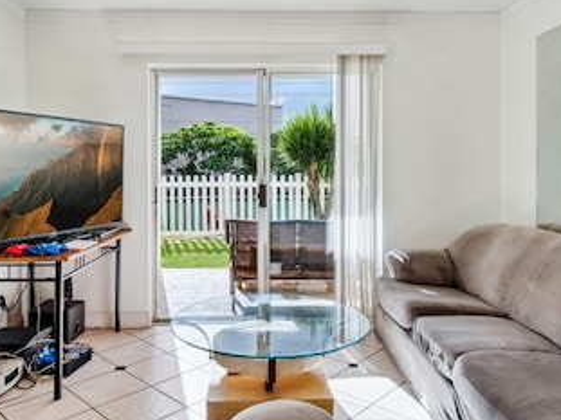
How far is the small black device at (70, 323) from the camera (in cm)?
292.6
